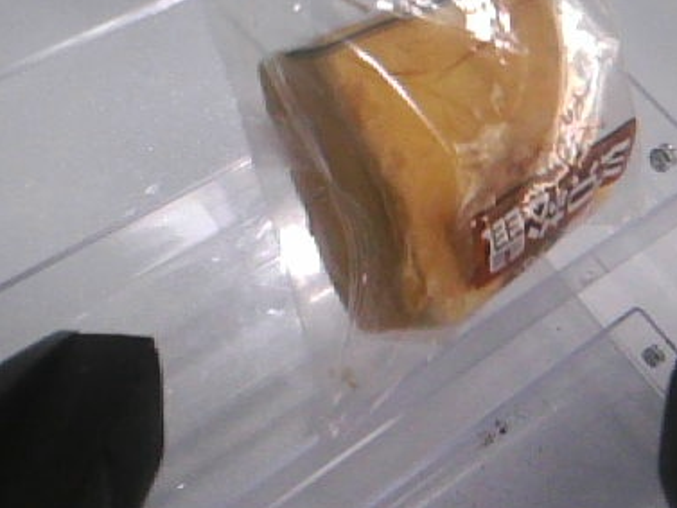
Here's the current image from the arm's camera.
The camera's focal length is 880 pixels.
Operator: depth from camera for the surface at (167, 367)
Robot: Depth: 35.4 centimeters.
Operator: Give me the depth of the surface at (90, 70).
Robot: Looks like 42.3 centimeters.
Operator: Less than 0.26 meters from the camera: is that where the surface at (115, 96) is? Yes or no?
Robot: No.
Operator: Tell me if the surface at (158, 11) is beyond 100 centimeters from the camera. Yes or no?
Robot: No.
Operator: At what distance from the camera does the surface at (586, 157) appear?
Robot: It's roughly 20.6 centimeters from the lens.
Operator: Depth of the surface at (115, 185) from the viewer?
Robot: The camera is 39.4 centimeters from the surface at (115, 185).
